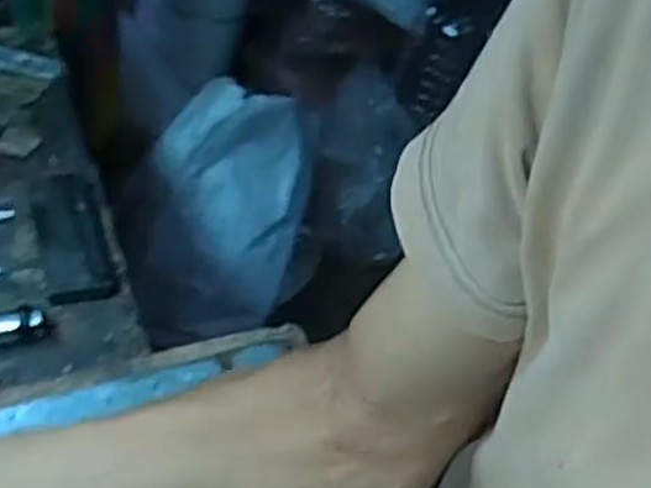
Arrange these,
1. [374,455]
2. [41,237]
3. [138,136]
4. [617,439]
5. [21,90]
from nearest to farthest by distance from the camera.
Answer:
[617,439] < [374,455] < [41,237] < [21,90] < [138,136]

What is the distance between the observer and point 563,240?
0.888 feet

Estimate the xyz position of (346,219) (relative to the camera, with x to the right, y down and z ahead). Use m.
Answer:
(0.043, -0.052, 1.800)

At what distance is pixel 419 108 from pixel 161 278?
27.65 inches

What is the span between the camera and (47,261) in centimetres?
72.6

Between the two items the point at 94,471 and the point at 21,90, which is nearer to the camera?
the point at 94,471

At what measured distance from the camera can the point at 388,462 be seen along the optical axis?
1.334 feet

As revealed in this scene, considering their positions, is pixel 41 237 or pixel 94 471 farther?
pixel 41 237

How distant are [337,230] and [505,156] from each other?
1.52 metres

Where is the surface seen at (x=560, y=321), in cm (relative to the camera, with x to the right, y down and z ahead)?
(7.6, 2.5, 28.2)

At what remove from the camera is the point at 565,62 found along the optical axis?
25.7 cm

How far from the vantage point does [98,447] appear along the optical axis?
0.44m

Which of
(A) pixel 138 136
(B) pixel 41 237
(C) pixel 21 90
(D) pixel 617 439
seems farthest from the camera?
(A) pixel 138 136

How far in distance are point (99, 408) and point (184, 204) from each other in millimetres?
767

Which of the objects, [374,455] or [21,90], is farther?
[21,90]

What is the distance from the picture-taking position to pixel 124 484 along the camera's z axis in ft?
1.41

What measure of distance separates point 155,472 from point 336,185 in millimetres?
1411

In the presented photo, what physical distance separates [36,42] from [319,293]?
96.5 centimetres

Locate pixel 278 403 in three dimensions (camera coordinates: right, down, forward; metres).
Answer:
(-0.023, 0.076, 0.419)

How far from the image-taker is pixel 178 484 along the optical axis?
0.43 metres

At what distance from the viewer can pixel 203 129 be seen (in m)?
1.28

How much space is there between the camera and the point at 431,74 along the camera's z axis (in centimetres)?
180.7
